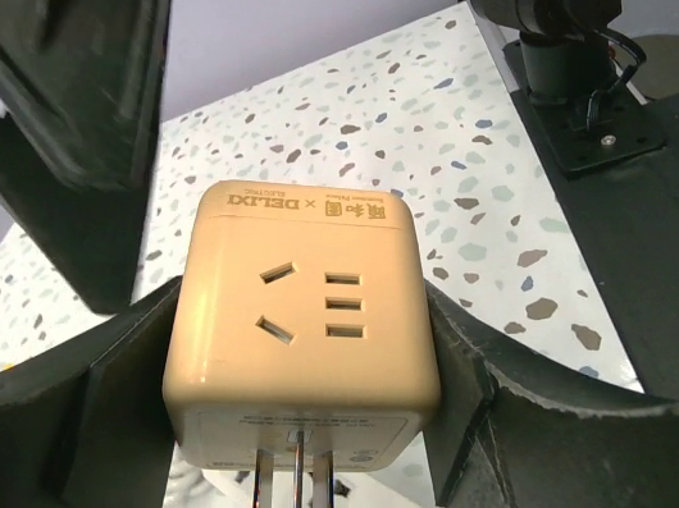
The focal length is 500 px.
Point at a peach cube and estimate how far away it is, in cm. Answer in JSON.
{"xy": [302, 328], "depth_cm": 10.2}
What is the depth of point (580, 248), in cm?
32.5
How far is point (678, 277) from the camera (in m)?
0.28
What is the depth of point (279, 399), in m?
0.10
